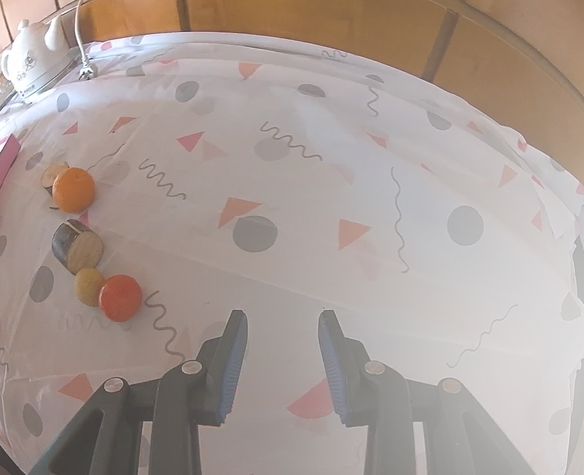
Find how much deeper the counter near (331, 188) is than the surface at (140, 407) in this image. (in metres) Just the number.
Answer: 0.148
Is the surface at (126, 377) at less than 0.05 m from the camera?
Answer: No.
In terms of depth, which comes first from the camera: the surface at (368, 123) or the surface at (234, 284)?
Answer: surface at (234, 284)
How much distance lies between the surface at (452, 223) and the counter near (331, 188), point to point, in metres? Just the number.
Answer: 0.100
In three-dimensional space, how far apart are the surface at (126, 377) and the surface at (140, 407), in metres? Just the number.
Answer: 0.093
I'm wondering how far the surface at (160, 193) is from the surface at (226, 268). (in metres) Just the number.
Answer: 0.087
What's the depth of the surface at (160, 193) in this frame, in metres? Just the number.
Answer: 0.191
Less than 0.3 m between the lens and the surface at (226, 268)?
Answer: Yes.
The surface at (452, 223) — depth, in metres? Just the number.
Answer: 0.177
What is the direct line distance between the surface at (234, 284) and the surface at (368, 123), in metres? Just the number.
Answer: 0.192
